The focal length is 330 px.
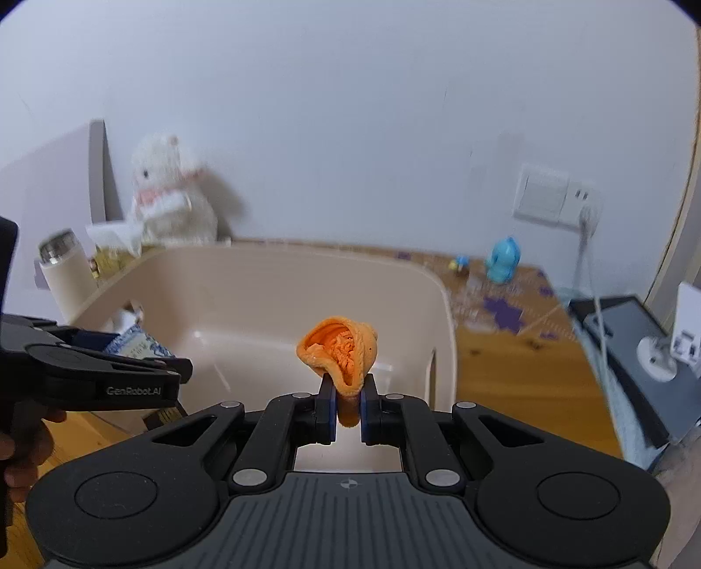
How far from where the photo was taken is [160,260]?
0.990ft

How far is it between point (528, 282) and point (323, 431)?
1.606 feet

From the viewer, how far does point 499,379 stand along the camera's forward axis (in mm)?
321

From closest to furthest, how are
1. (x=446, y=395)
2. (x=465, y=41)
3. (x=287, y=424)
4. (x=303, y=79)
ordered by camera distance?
1. (x=287, y=424)
2. (x=446, y=395)
3. (x=465, y=41)
4. (x=303, y=79)

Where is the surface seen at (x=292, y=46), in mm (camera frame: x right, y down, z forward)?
(-86, -389, 367)

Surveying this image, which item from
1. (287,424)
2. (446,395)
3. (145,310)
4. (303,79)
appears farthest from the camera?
(303,79)

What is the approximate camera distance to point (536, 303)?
1.416ft

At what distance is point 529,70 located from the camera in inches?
13.13

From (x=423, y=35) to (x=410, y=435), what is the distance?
501mm

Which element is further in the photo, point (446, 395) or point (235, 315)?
point (235, 315)

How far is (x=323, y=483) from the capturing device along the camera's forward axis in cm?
5.6

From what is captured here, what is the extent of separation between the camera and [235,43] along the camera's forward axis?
36.4 cm

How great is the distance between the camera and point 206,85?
0.41 metres

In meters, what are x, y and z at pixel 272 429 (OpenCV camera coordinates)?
(-0.019, 0.031, 0.076)

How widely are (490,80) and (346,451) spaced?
508 mm

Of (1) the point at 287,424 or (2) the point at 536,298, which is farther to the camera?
(2) the point at 536,298

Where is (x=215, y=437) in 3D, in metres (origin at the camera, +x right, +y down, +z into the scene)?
(-0.032, 0.032, 0.069)

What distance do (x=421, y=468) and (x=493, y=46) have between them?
524 millimetres

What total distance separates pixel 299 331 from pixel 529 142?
17.26 inches

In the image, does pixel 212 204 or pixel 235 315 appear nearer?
pixel 235 315

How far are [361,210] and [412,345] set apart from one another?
0.30 metres

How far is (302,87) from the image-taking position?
408 millimetres

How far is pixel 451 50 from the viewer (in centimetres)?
34.4
